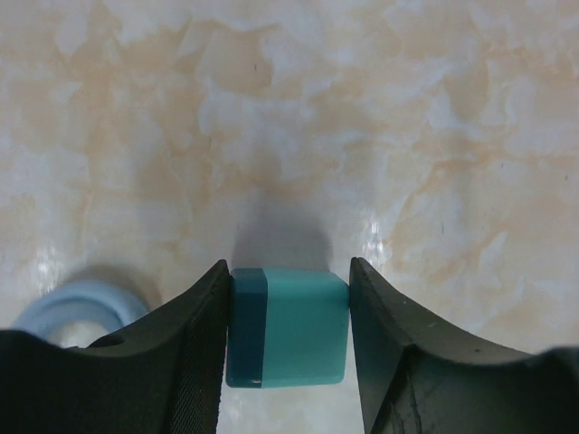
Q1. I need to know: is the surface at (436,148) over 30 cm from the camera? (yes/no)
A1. No

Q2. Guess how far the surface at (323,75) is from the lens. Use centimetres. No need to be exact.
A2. ~15 cm

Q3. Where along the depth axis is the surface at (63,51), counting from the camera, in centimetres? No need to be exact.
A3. ~14 cm

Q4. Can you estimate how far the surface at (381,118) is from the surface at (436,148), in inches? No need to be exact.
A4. ~1 in

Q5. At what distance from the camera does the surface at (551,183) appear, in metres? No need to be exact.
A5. ~0.17 m

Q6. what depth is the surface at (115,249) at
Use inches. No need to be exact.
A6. ~6 in

